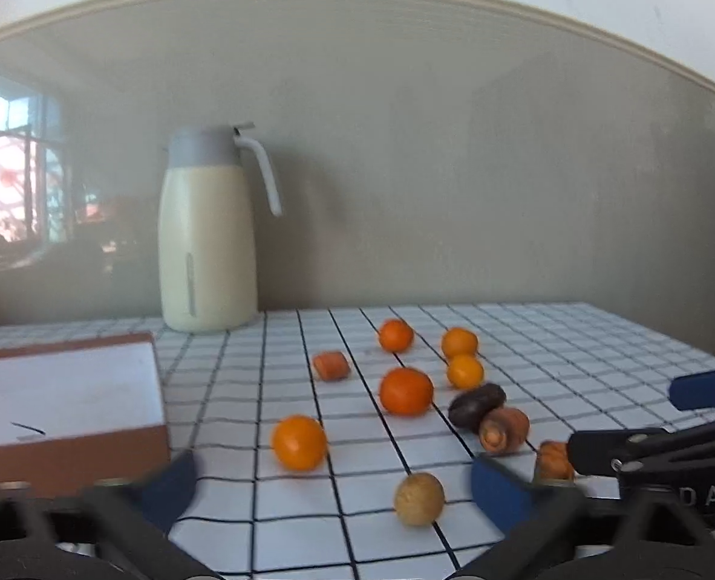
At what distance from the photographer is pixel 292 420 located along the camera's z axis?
270 mm

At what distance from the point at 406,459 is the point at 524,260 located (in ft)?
1.949

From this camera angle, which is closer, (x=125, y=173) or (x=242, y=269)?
(x=242, y=269)

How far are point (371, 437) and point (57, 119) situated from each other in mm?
720

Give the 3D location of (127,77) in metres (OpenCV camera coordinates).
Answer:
(-0.370, -0.367, 0.622)

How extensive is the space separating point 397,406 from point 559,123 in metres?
0.683

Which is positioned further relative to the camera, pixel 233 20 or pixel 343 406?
pixel 233 20

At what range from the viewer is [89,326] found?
1.963ft

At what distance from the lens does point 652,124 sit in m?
0.792

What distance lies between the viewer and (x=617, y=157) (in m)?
0.787

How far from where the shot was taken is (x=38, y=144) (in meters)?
0.609

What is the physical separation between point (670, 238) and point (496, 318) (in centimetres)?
55.3

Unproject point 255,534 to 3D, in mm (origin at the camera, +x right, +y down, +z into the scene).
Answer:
(-52, 124, 202)

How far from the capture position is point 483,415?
0.994ft

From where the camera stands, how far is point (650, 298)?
33.49 inches

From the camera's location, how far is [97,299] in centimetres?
66.9

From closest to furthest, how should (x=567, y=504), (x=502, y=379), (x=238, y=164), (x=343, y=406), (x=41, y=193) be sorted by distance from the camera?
(x=567, y=504) < (x=343, y=406) < (x=502, y=379) < (x=238, y=164) < (x=41, y=193)

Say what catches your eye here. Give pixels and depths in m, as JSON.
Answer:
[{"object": "dark fruit", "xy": [476, 404], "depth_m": 0.305}, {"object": "tan round fruit", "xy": [419, 498], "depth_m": 0.206}, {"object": "shallow brown box", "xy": [3, 415], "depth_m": 0.297}, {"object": "cream jug", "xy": [206, 234], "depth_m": 0.548}]
